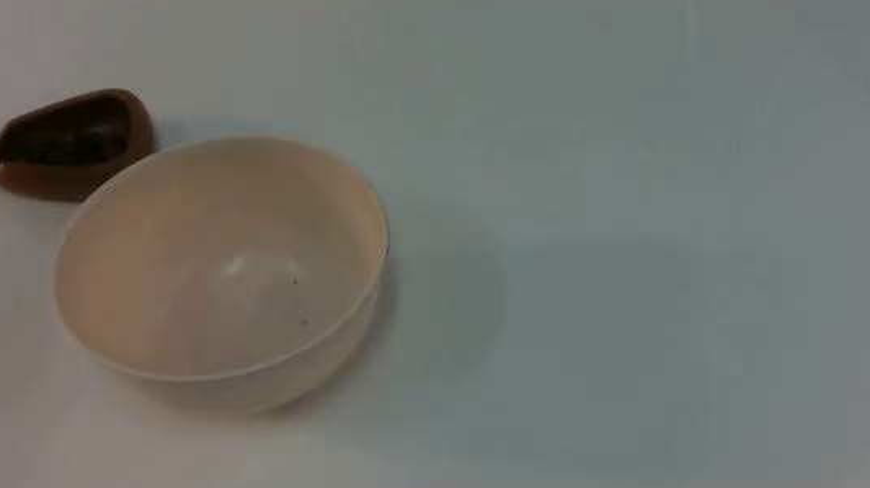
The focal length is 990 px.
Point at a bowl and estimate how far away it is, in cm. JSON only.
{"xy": [217, 270], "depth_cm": 50.8}
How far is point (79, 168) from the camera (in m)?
0.542
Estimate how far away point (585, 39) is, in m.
0.638
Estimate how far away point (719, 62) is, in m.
0.617
